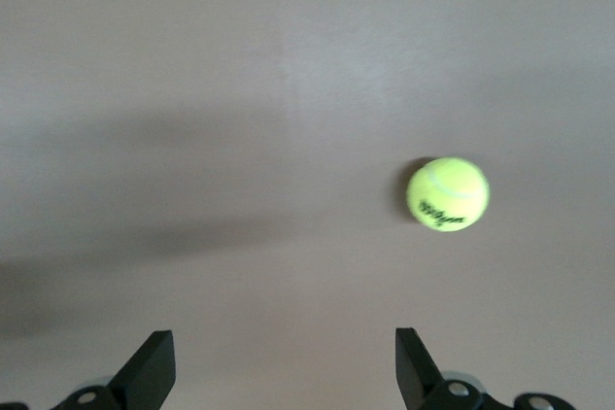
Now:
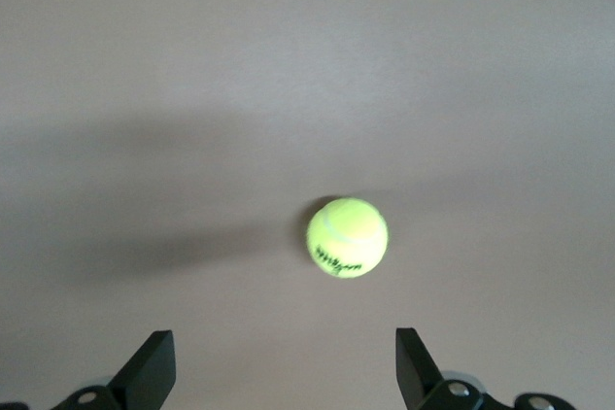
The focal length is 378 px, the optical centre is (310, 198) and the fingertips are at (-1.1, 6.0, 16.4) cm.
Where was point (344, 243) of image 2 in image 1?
[449, 197]
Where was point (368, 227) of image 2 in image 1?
[473, 183]
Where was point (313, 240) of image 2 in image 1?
[415, 195]
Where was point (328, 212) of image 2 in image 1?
[433, 169]
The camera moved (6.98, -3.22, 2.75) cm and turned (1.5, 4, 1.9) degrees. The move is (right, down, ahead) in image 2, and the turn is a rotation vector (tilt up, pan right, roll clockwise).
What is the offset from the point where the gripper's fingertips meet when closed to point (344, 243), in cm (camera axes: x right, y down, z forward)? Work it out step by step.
Match in image 1: (449, 197)
Lens distortion: small
Corrected for the turn = (449, 197) rotated by (-1.5, -4, -1.9) degrees = (420, 203)
Parallax in x = 420 − 344 = 76 px
Pixels from centre = 420 − 310 = 110 px
Depth = (focal length × move right − pixels from centre × move ahead) / parallax = (378 × 6.98 − 110 × 2.75) / 76 = (2638.44 − 302.5) / 76 = 2335.94 / 76 = 30.7 cm
Right of the camera = (x − centre x) × depth / focal length = (344 − 310) × 30.7 / 378 = 2.8 cm
Down from the camera = (y − centre y) × depth / focal length = (243 − 198) × 30.7 / 378 = 3.7 cm
Offset = (right, down, depth) − fingertips = (2.8, 3.7, 30.7) − (-1.1, 6.0, 16.4) = (3.9, -2.3, 14.3) cm
Between the fingers? no
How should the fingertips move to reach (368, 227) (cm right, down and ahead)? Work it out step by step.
Match in image 1: (473, 183)
Lens distortion: small
Corrected for the turn = (473, 183) rotated by (-1.5, -4, -1.9) degrees = (442, 188)
Parallax in x = 442 − 368 = 74 px
Pixels from centre = 442 − 310 = 132 px
Depth = (focal length × move right − pixels from centre × move ahead) / parallax = (378 × 6.98 − 132 × 2.75) / 74 = (2638.44 − 363) / 74 = 2275.44 / 74 = 30.7 cm
Right of the camera = (x − centre x) × depth / focal length = (368 − 310) × 30.7 / 378 = 4.7 cm
Down from the camera = (y − centre y) × depth / focal length = (227 − 198) × 30.7 / 378 = 2.4 cm
Offset = (right, down, depth) − fingertips = (4.7, 2.4, 30.7) − (-1.1, 6.0, 16.4) = (5.8, -3.6, 14.3) cm
Between the fingers? no
